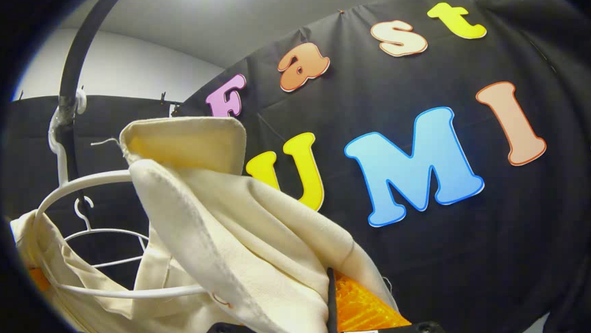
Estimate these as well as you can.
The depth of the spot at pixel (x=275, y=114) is 82.2 centimeters.
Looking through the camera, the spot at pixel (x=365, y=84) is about 66.2 centimeters away.
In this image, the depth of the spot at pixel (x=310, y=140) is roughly 73.4 centimeters.
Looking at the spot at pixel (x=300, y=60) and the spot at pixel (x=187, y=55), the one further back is the spot at pixel (x=187, y=55).
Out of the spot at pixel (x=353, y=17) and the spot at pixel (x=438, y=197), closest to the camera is the spot at pixel (x=438, y=197).
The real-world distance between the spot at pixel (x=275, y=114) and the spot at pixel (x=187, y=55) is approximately 180.1 centimeters.
